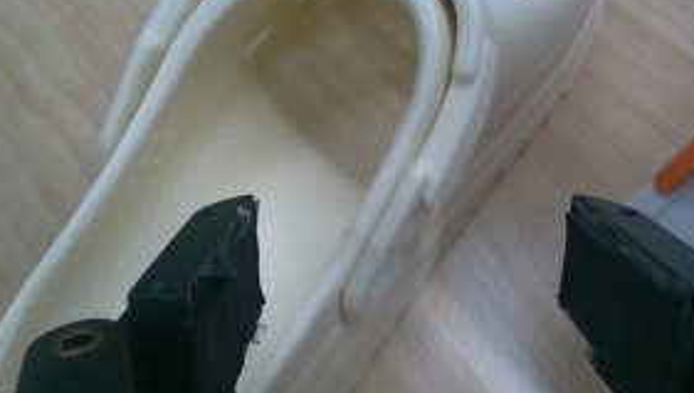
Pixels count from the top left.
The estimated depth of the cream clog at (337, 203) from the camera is 19.8 centimeters.
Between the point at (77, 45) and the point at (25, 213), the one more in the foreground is the point at (25, 213).
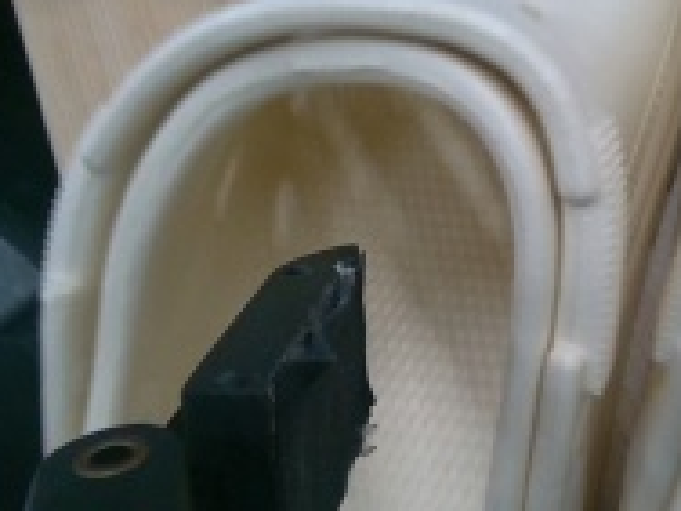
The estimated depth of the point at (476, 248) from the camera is 18.8 centimeters.
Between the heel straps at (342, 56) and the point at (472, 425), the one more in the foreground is the heel straps at (342, 56).
